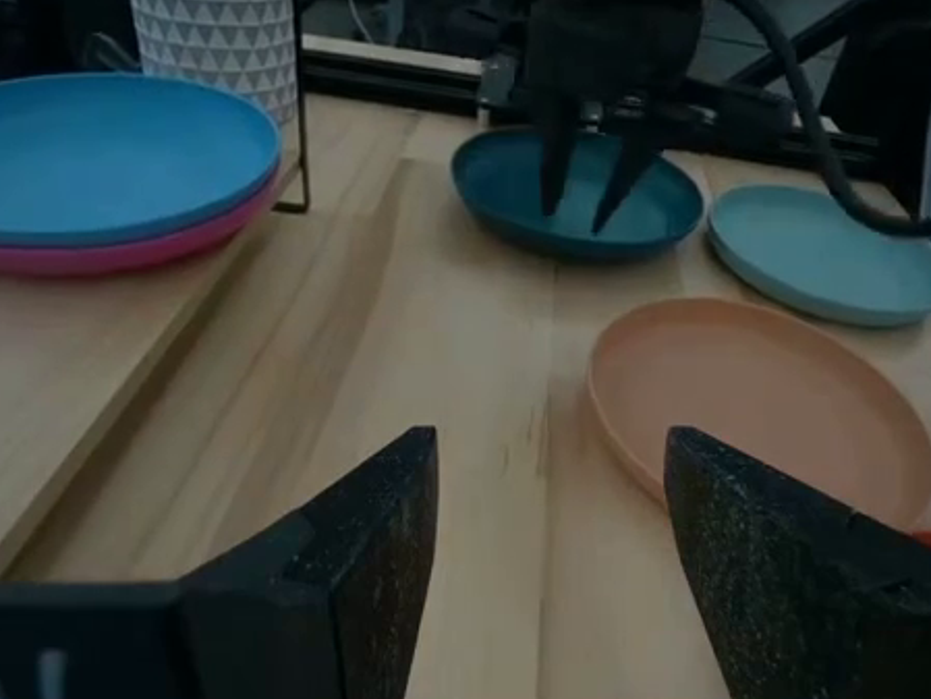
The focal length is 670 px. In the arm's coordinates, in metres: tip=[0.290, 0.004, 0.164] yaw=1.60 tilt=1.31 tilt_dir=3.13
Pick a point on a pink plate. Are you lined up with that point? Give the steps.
Pink plate: pixel (86, 254)
Going straight down, the gripper lands: below the image
Offset right in the image ≈ -0.190 m
Offset up in the image ≈ 0.194 m
Image right, in the arm's axes = (cos(yaw), sin(yaw)) = (cos(1.60), sin(1.60)) = (-0.029, 1.000)
Image up, in the arm's axes = (-sin(yaw), cos(yaw)) = (-1.000, -0.029)
Move = offset right × image right + offset up × image up = -0.190 × (-0.029, 1.000) + 0.194 × (-1.000, -0.029) = (-0.188, -0.196) m
New position = tip + move = (0.290, 0.004) + (-0.188, -0.196) = (0.102, -0.192) m
Distance to move = √((-0.188)² + (-0.196)²) = 0.272 m
Lined up (within 0.02 m)? 0.272 ≥ 0.02, so no
